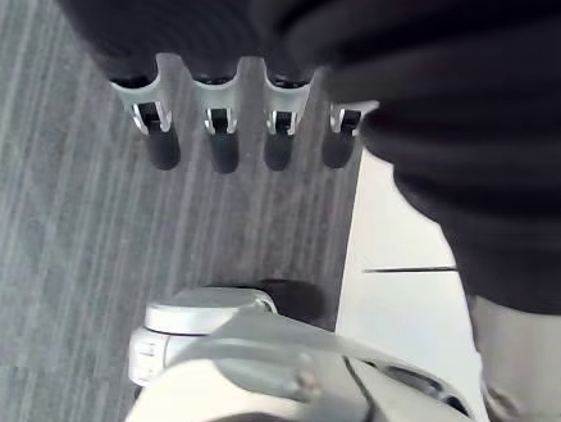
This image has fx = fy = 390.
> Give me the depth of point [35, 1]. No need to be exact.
around 59 centimetres
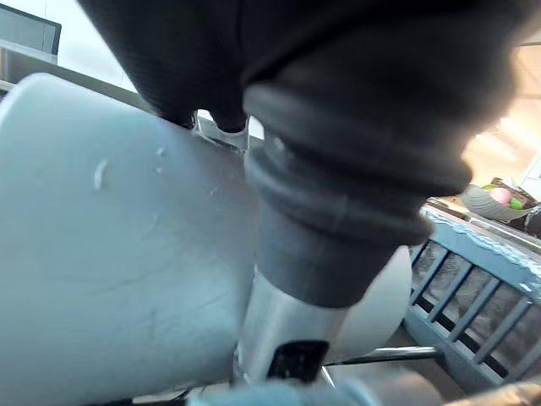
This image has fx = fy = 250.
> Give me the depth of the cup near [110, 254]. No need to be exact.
around 6 centimetres
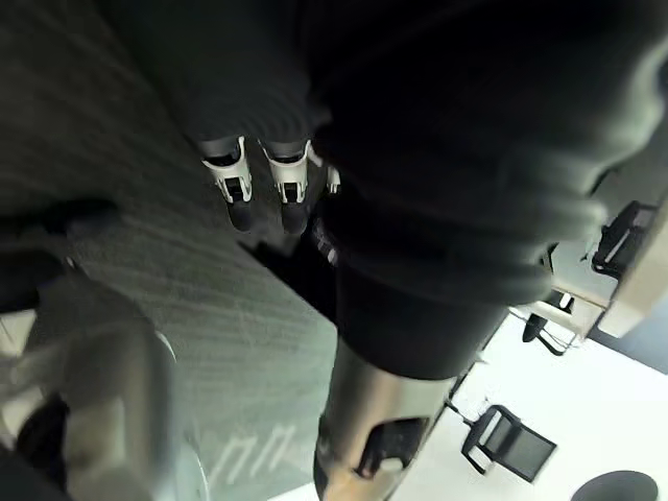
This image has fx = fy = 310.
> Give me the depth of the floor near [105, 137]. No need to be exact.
around 55 centimetres
